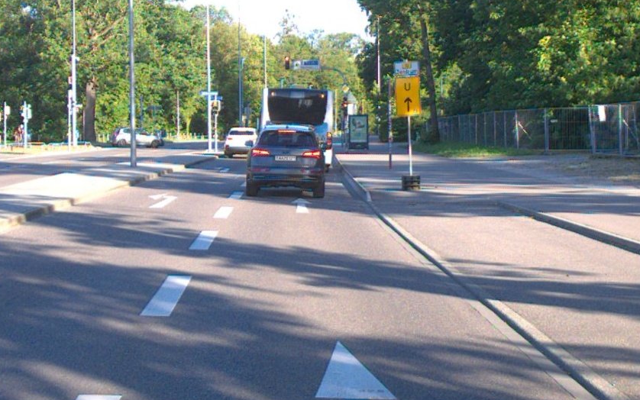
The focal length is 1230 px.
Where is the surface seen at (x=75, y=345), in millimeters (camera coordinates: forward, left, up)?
(8959, 1776, -1005)

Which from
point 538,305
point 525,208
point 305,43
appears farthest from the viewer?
point 305,43

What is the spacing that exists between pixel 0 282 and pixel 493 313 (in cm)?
498

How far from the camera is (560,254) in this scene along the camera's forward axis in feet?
50.7

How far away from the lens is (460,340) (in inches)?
380

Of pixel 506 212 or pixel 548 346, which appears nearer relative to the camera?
pixel 548 346

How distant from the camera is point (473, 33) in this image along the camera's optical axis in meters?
70.4

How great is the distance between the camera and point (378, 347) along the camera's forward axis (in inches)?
363

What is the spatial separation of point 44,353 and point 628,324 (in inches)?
182

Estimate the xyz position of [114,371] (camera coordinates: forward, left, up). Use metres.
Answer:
(8.10, 1.35, -1.07)

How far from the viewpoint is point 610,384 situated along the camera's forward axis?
7.86 metres

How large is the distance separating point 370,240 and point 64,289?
7.45 m

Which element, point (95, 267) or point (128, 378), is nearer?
point (128, 378)

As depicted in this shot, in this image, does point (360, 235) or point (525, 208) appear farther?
point (525, 208)

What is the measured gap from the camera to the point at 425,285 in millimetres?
13040

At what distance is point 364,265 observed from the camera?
49.5 ft

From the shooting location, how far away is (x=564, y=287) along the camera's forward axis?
12.5 metres

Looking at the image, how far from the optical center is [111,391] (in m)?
7.55

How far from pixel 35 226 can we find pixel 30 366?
1166cm

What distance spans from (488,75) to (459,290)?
63.3m

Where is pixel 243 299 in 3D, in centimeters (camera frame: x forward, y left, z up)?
(1152, 72, -89)

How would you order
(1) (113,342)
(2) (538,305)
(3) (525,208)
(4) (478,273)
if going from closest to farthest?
(1) (113,342) < (2) (538,305) < (4) (478,273) < (3) (525,208)

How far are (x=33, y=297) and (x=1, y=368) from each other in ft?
11.4
